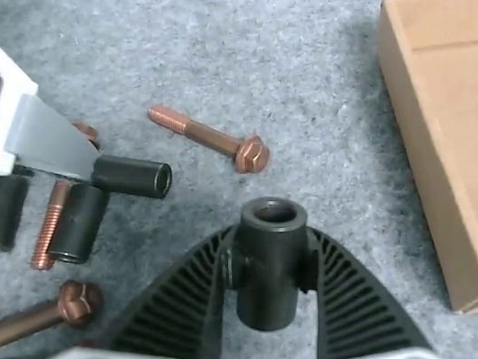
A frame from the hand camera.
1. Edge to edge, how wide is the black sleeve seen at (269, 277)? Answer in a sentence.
The true width of the black sleeve seen at (269, 277) is 1.0 in.
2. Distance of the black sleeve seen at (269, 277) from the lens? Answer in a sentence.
The range from the camera to the black sleeve seen at (269, 277) is 4.6 in.
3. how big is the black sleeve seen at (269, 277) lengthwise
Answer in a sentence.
At full length, the black sleeve seen at (269, 277) measures close to 1.6 in.
